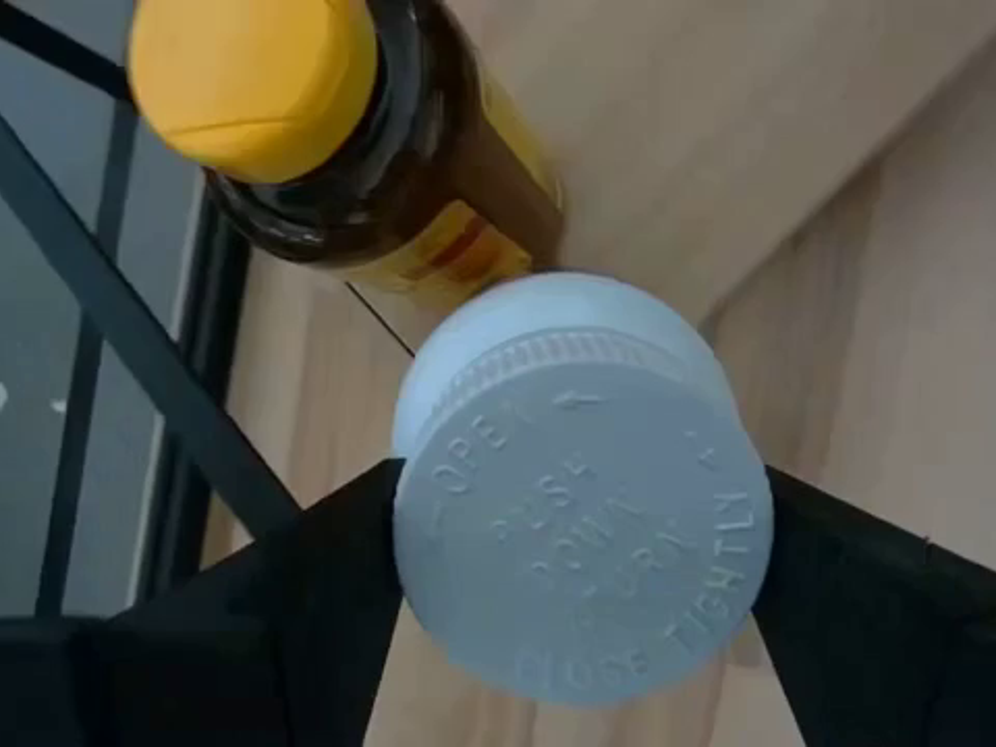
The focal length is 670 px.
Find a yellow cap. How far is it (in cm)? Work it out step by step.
Location: (254, 69)
Opposite edges: (135, 91), (370, 91)
Apparent span = 370 − 135 = 235 px
Real span ≈ 4.5 cm
Depth = focal length × real span ÷ apparent span = 670 × 4.5 ÷ 235 = 12.8 cm
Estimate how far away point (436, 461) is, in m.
0.09
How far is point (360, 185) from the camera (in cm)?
14.7
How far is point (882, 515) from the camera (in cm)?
24.7
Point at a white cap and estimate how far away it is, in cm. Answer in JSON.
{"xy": [586, 505], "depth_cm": 8.4}
